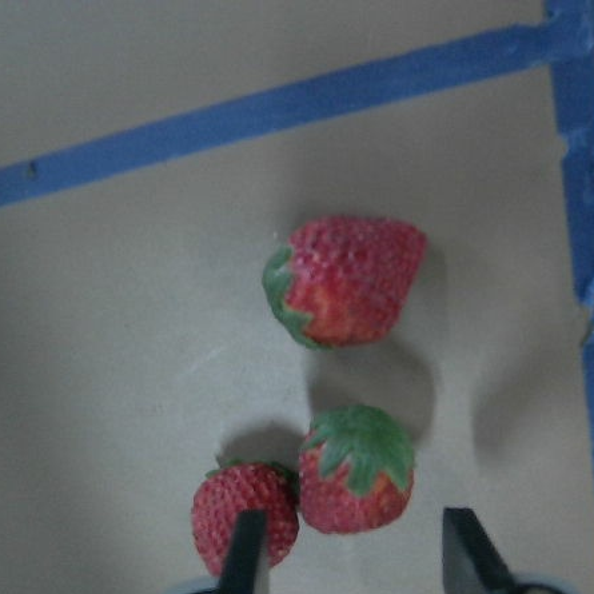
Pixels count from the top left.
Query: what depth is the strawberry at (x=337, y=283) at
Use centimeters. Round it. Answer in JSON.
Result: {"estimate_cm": 14}
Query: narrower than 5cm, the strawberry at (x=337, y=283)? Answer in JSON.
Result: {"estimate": true}
